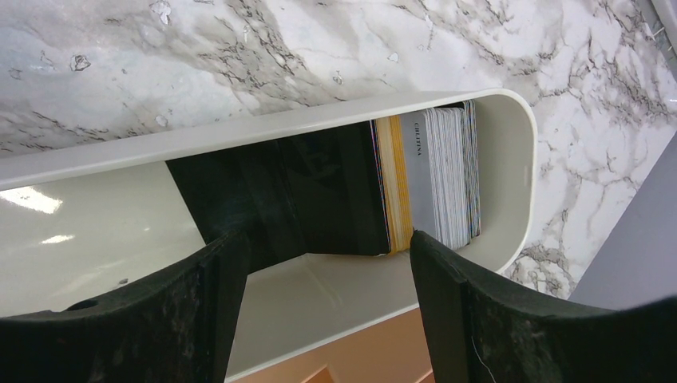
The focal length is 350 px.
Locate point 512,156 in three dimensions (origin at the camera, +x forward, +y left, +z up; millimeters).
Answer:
(180, -90, 19)

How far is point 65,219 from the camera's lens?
0.567 ft

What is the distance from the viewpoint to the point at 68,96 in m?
0.162

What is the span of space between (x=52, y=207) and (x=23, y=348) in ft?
0.516

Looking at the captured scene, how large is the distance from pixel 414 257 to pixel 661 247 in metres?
0.374

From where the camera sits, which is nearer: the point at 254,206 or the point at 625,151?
the point at 254,206

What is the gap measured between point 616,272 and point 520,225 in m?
0.287

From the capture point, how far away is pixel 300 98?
204mm

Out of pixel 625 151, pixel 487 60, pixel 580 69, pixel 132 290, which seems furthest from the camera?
pixel 625 151

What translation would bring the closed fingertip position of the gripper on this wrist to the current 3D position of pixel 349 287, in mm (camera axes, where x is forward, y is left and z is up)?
(39, -10, -32)

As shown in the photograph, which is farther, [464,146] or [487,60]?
[487,60]

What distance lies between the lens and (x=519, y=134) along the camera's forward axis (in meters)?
0.173

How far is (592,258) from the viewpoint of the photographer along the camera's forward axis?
14.53 inches

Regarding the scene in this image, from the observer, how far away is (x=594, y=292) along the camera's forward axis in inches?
15.04

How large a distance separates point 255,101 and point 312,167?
5.0cm

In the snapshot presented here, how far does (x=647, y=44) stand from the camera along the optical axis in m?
0.312

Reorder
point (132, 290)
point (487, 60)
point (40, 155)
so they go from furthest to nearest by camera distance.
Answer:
point (487, 60) → point (40, 155) → point (132, 290)

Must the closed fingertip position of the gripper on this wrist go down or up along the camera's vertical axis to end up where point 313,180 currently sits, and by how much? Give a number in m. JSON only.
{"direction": "up", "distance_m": 0.026}

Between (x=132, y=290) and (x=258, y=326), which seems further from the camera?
(x=258, y=326)

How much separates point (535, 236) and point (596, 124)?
0.117 meters

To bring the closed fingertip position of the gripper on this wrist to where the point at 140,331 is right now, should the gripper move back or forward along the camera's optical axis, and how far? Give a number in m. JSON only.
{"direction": "back", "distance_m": 0.079}

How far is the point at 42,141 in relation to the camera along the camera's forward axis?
163 millimetres

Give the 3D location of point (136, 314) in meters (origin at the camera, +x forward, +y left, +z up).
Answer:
(0.068, 0.041, -0.024)

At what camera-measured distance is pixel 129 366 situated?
0.066 meters

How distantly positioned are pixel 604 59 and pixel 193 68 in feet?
1.085

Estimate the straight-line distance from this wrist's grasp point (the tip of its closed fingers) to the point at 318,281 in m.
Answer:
0.059

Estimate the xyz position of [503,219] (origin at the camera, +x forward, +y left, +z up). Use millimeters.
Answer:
(194, -92, -14)
